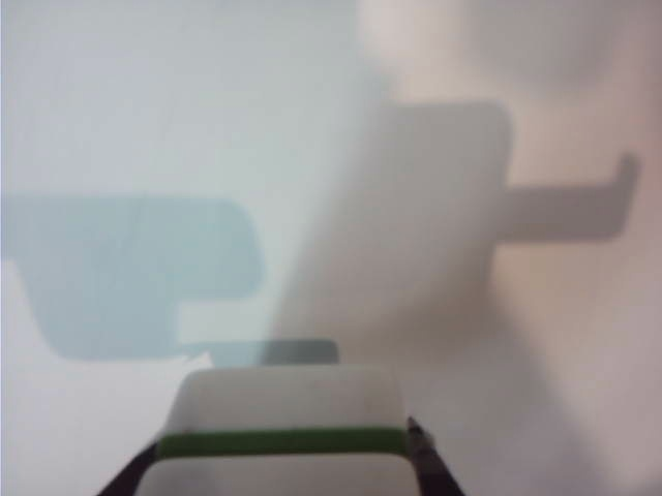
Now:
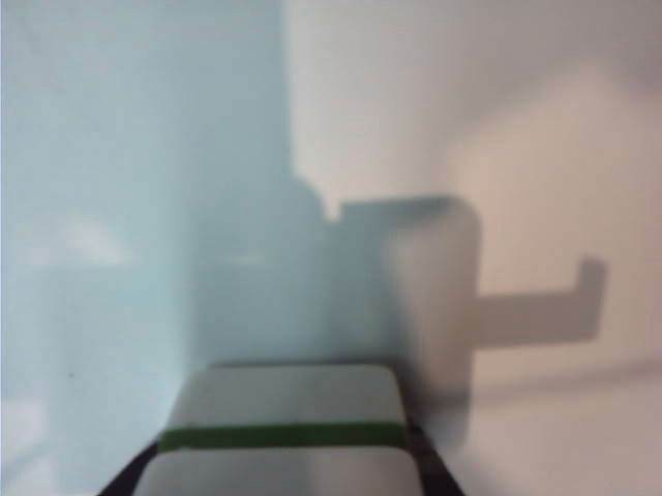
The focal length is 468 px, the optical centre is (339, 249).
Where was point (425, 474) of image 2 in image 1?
on the gripper
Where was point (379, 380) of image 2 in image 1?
moved
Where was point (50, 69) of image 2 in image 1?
out of view
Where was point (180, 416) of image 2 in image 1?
moved
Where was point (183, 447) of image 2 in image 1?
on the gripper
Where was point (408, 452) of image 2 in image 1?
on the gripper
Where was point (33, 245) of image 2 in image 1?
out of view
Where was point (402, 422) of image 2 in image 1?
on the gripper
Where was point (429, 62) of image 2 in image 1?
out of view
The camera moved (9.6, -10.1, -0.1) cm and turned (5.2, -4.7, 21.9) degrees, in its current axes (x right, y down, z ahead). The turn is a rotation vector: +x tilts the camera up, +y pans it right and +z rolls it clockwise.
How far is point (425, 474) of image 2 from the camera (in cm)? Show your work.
In image 1: it moves with the camera, so can't triangulate
Depth by eye ≈ 8.0 cm
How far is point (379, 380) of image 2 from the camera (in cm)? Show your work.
In image 1: it moved, so can't triangulate
Depth by eye ≈ 9.8 cm
